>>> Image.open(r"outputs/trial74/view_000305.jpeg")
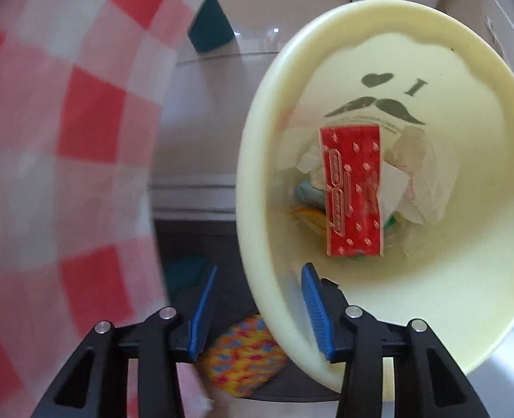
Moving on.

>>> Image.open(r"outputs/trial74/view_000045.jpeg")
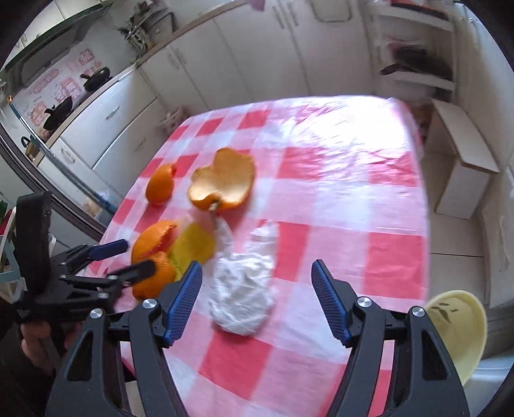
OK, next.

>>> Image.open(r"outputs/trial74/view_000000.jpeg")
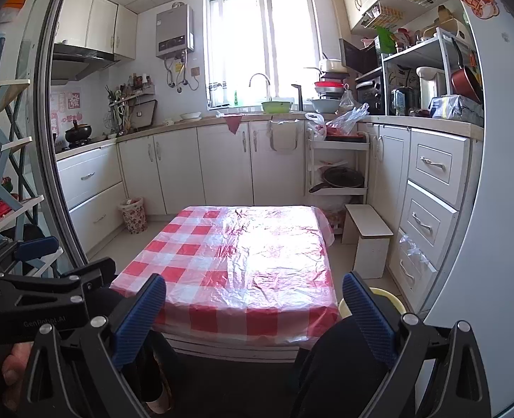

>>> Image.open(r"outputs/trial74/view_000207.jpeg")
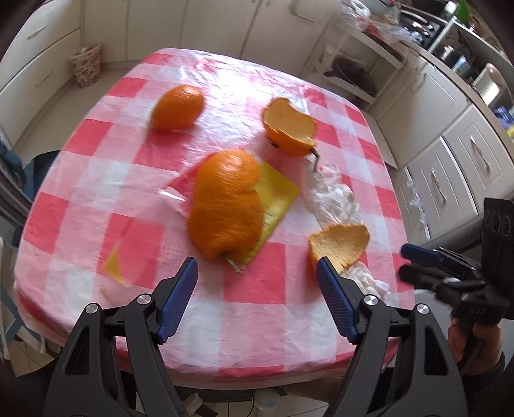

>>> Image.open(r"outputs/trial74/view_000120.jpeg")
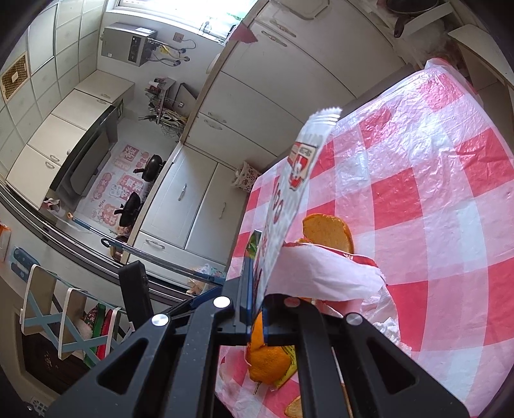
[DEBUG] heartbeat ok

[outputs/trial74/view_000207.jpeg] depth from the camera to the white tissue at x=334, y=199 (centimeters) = 22
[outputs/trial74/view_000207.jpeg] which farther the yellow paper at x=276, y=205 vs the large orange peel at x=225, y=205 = yellow paper
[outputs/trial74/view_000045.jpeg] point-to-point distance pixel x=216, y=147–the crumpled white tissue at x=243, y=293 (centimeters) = 23
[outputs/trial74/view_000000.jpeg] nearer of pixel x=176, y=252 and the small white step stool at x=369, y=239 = pixel x=176, y=252
